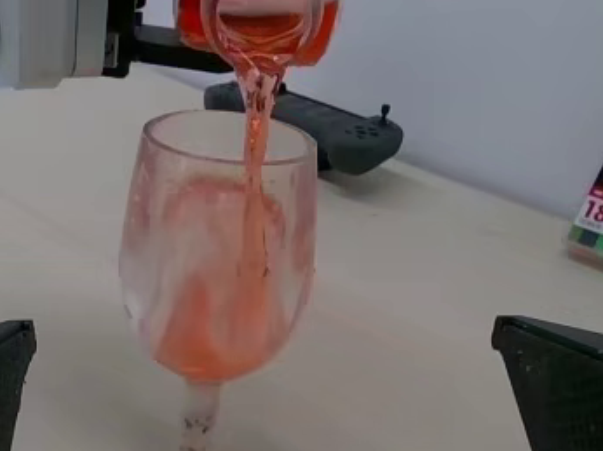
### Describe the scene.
A reddish liquid is being poured from a container held by a robot gripper into a stemmed cup on a pale tabletop. A dark controller lies behind the cup, and a colourful item marked 18 is partly visible at the right. The dark tips of another gripper show at the left and right edges.

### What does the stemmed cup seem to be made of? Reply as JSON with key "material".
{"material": "clear glass or plastic"}

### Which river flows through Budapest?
The Danube

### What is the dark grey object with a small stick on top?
A handheld controller

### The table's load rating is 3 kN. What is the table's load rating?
The table's load rating is 3 kN.

### More than 0.4 metres between the camera and the drink located at (253, 145)? Reply YES or NO.
NO

